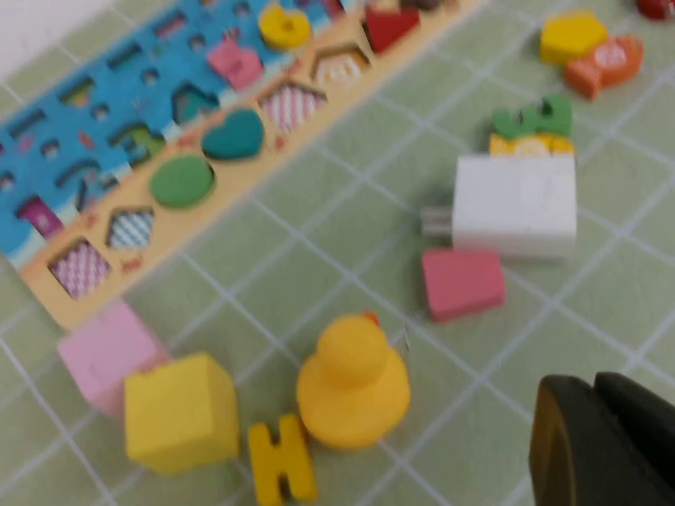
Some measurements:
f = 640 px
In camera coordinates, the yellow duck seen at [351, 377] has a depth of 252 mm.
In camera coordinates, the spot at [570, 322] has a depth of 288 mm.
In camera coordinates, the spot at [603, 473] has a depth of 81 mm.
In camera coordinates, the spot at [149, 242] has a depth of 362 mm.
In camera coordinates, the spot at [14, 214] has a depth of 395 mm.
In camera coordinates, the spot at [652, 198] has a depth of 316 mm.
